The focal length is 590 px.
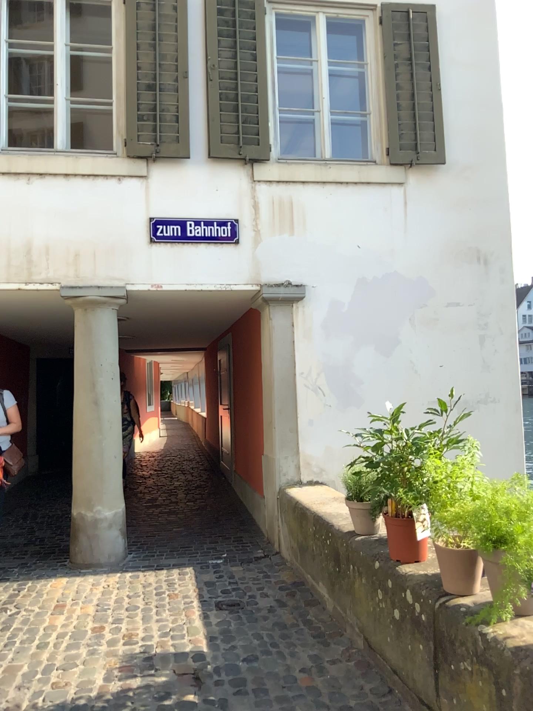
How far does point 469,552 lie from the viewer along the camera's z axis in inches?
92.2

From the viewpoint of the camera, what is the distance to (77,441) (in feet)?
15.8

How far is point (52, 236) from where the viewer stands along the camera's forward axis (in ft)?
15.7

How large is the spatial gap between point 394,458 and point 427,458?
0.25 metres

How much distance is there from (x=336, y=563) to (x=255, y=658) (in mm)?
718

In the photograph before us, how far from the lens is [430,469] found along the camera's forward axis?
2.57 metres

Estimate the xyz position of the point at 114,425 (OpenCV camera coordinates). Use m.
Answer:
(-1.26, 0.59, 4.84)

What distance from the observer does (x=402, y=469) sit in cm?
283

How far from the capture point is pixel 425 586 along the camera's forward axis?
2490 millimetres

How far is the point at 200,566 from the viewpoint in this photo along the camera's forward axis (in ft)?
15.0

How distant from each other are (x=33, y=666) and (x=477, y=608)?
227 cm

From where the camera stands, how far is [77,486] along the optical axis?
15.7 feet

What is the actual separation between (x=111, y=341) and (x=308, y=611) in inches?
102

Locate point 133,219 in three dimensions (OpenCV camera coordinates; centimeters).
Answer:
(-112, -111, 491)

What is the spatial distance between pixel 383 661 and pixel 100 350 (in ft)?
10.3

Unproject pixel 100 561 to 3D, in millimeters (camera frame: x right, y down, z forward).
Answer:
(-1318, 1631, 4648)

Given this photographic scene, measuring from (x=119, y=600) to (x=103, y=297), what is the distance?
7.52 ft

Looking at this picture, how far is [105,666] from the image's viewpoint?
3.04 meters
